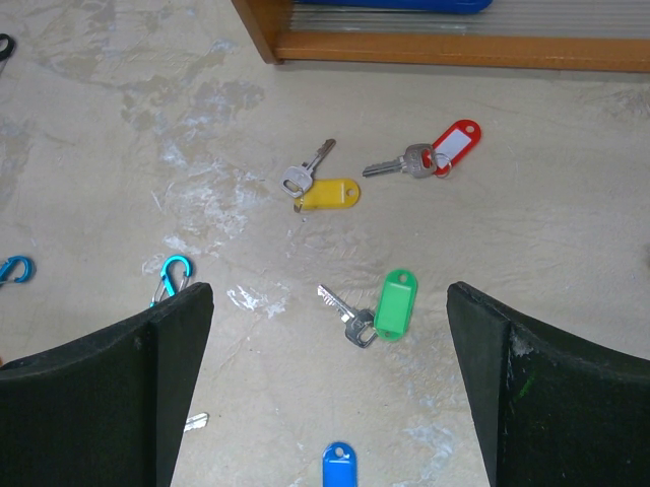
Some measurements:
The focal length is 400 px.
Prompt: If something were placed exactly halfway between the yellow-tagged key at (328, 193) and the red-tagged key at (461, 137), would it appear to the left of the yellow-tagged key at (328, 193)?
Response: No.

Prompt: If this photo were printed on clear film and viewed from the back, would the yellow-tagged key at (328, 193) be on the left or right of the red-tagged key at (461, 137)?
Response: Right.

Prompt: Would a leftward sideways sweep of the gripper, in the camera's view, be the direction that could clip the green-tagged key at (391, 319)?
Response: No.

